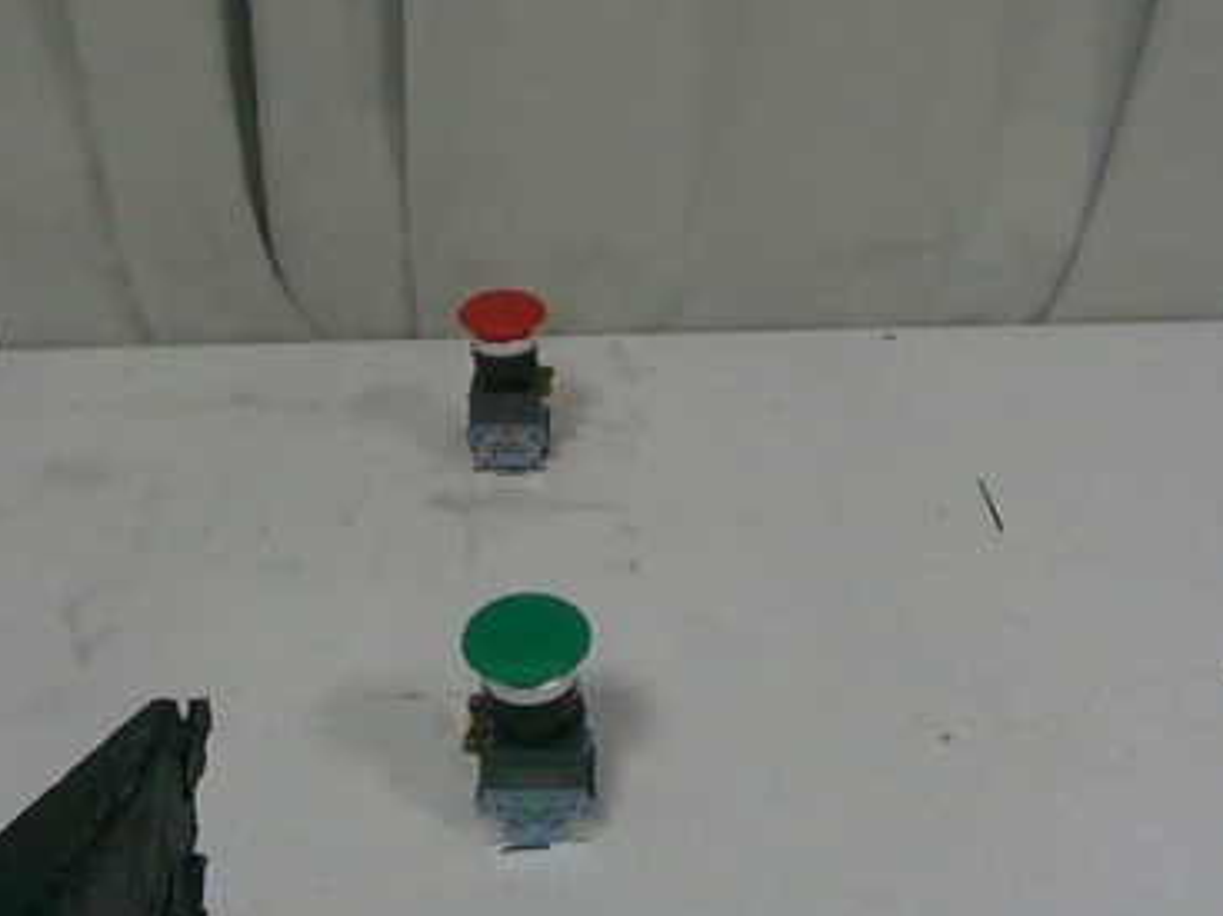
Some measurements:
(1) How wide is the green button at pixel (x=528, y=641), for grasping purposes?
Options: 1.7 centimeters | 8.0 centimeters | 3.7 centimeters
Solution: 3.7 centimeters
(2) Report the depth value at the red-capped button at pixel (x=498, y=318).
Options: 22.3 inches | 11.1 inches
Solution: 22.3 inches
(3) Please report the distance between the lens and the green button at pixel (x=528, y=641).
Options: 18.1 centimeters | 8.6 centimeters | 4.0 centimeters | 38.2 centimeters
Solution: 38.2 centimeters
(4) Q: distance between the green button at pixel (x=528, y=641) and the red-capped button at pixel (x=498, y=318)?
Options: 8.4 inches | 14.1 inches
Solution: 8.4 inches
